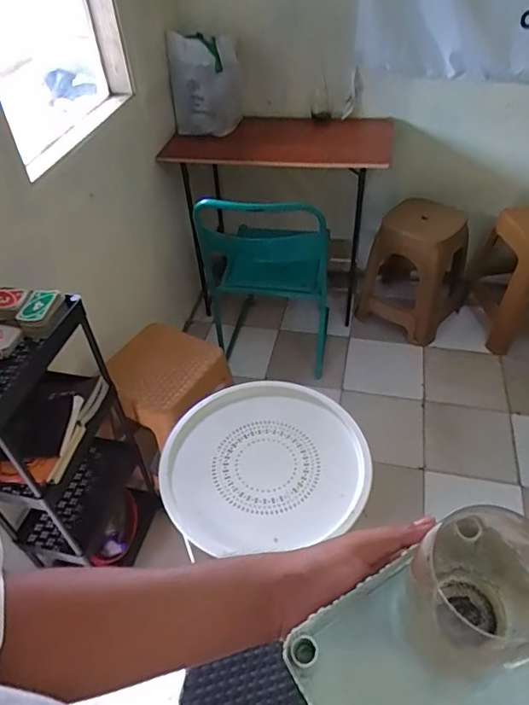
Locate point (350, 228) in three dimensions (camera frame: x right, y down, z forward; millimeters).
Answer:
(346, -501, 2045)

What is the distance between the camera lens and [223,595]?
0.356 m

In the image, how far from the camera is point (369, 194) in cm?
209.9

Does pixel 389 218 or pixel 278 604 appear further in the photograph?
pixel 389 218

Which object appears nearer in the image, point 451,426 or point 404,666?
point 404,666

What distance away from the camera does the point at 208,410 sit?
1.242 m

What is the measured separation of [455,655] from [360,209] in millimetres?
1995

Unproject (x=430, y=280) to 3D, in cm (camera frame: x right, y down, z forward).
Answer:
(65.3, -28.4, 199.6)

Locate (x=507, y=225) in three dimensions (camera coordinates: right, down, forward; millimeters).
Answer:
(907, -473, 1895)

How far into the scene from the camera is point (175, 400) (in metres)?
1.326

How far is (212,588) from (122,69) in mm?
1760

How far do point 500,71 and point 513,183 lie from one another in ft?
1.468

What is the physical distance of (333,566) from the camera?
354 millimetres

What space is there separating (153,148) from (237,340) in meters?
0.797

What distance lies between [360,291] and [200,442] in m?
1.312

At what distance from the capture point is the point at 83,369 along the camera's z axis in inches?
46.38

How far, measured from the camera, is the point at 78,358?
113.7 cm

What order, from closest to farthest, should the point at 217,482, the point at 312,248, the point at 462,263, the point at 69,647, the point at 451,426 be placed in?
the point at 69,647, the point at 217,482, the point at 312,248, the point at 451,426, the point at 462,263

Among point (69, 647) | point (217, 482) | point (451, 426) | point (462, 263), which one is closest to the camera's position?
point (69, 647)

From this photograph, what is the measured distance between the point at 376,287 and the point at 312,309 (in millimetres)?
324

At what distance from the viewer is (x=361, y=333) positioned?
83.99 inches

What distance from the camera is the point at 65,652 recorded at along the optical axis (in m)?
0.329

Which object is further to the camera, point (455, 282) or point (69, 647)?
point (455, 282)
